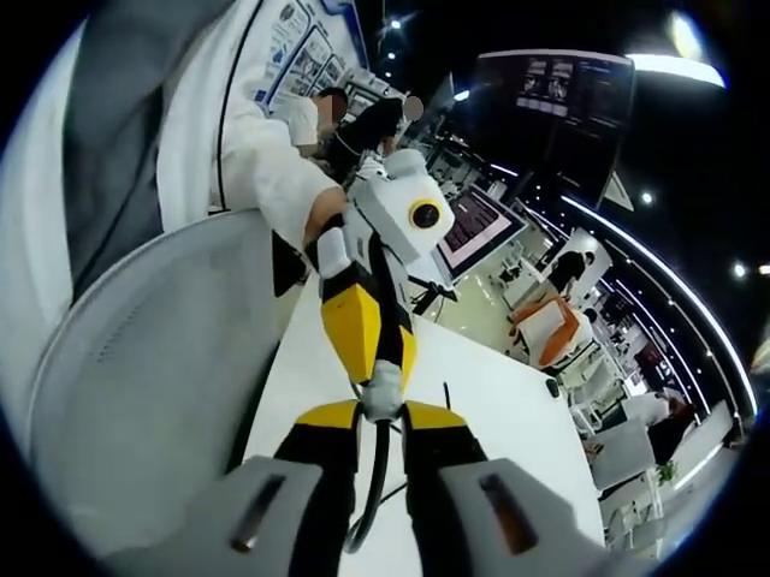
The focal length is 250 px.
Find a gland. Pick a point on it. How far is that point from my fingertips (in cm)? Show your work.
Where the fingertips would meet: at (392, 404), depth ≈ 12.5 cm
Gland: at (383, 391), depth ≈ 11.4 cm
Ahead = object depth − fingertip depth = 11.4 − 12.5 = -1.1 cm
Right of the fingertips ≈ -0.5 cm
Down from the fingertips ≈ -1.3 cm
Distance = √(ahead² + right² + down²) = √((-1.1)² + (-0.5)² + (-1.3)²) = 1.8 cm
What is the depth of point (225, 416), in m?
0.261
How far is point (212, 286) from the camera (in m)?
0.226
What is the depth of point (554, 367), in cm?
221.6
